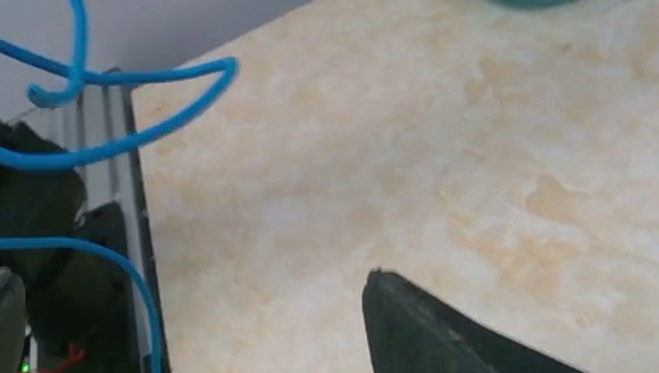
### How far is the surface at (137, 311) from me, looking through this camera?
[A] 44.5 cm
[B] 198.4 cm
[C] 94.0 cm
A

### Okay, how far behind the surface at (310, 296) does the surface at (10, 8) sit?
[A] 9.4 cm
[B] 38.7 cm
[C] 19.1 cm
C

### What distance separates the surface at (405, 226) from the camera?
[A] 43.0 cm
[B] 26.9 cm
A

